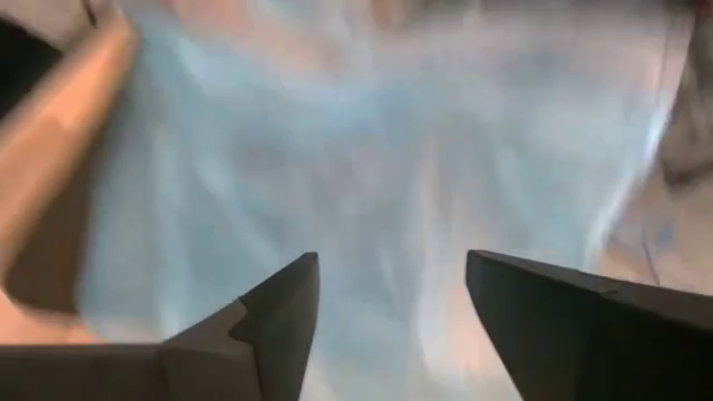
[INFO] measured depth of the spot at [94, 377]: 4.2 cm
